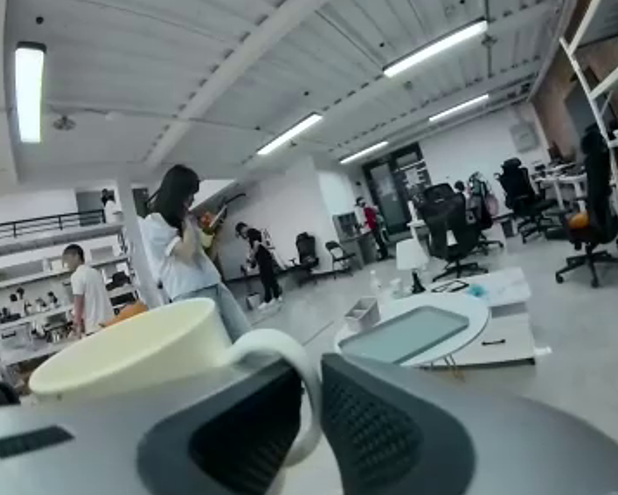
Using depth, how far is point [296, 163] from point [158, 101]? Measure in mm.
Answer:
3464 mm
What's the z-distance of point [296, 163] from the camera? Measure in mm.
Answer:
5565 mm
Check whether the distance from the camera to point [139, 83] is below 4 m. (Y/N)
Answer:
Y
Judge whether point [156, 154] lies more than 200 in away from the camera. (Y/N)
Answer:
N
